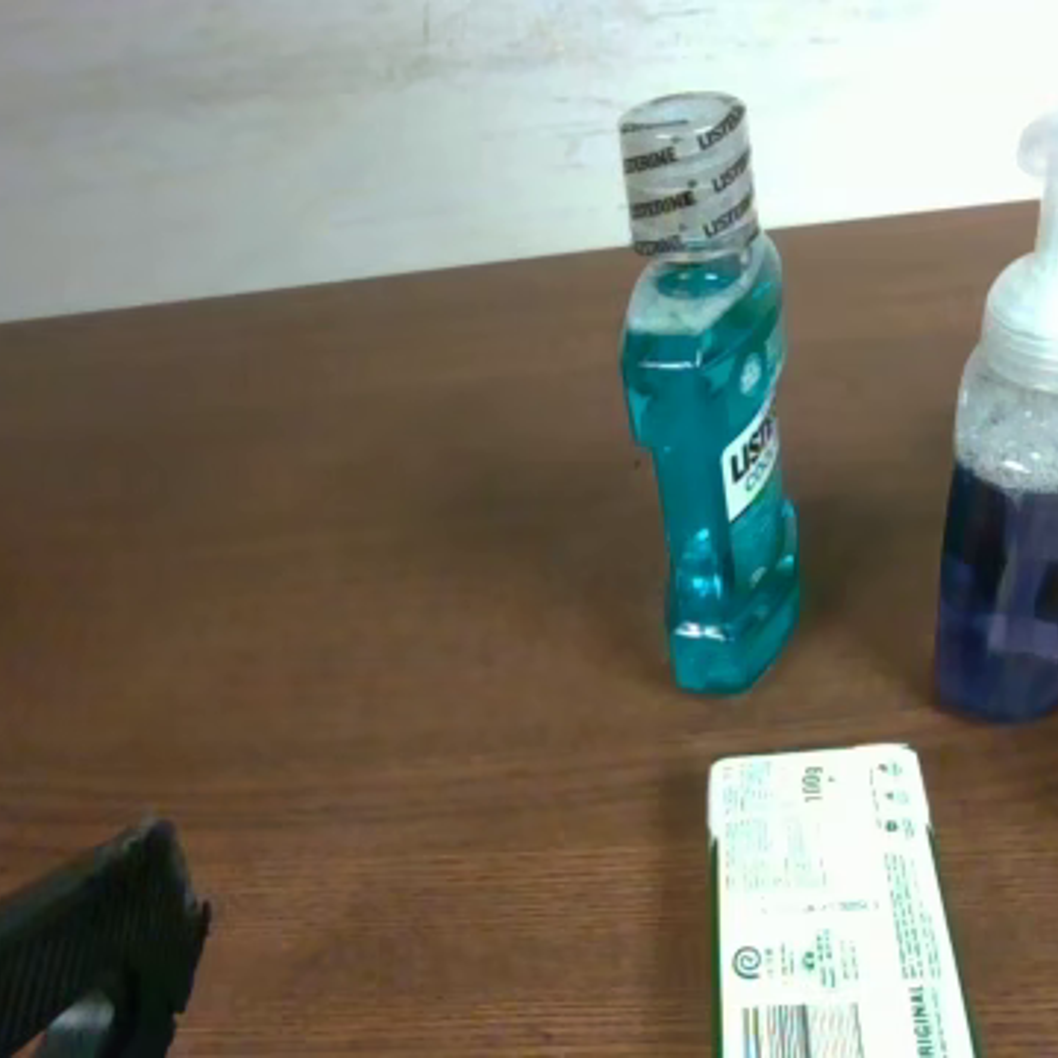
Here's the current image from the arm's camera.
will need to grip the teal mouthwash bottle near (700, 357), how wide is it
Best guess: 4.0 centimetres.
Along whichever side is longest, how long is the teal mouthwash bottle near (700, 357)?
Probably 17.6 centimetres.
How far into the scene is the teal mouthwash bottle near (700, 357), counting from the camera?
It's 23.7 centimetres away.
